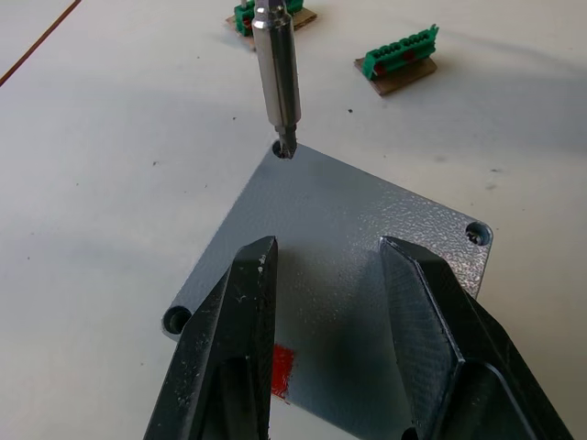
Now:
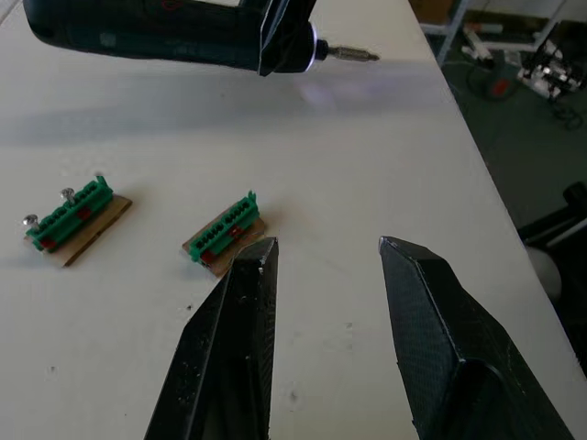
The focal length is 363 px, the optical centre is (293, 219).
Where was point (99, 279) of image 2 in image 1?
hidden
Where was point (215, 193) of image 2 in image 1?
[393, 29]
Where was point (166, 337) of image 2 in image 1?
[326, 126]
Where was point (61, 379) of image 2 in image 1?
[239, 127]
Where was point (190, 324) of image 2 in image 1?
on the gripper
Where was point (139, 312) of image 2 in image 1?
[308, 101]
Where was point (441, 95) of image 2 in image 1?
out of view
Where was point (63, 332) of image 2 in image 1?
[245, 96]
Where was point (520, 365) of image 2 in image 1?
on the gripper
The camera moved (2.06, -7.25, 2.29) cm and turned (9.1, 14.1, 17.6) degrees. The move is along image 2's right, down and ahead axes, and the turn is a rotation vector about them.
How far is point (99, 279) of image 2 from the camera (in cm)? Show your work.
Same point in image 1: hidden, so can't triangulate
Estimated depth ≈ 18.8 cm
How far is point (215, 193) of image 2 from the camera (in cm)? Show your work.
Same point in image 1: (393, 29)
Lens distortion: small
With the camera's turn undone = (393, 29) rotated by (-9.1, -14.1, -17.6) degrees = (251, 93)
Disparity in y = 93 - 193 = -100 px
Pixels from centre = 93 - 219 = -126 px
Depth = (focal length · move down - pixels from centre · move ahead) / disparity = (363 · (-7.25) - (-126) · 2.29) / (-100) = (-2631.75 - (-288.54)) / (-100) = -2343.21 / (-100) = 23.4 cm
